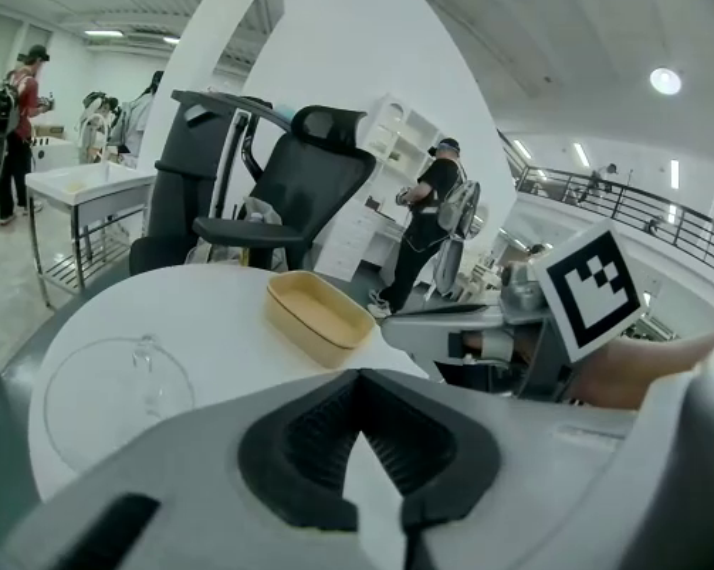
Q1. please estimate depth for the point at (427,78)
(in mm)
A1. Roughly 1741 millimetres from the viewpoint.

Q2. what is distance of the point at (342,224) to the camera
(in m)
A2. 1.876 metres or so.

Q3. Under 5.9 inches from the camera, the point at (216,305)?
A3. No.

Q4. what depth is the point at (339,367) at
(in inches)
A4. I'd say 11.5 inches.

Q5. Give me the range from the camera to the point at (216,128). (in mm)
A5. 696 millimetres, roughly.

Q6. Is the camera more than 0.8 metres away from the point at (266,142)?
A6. Yes.

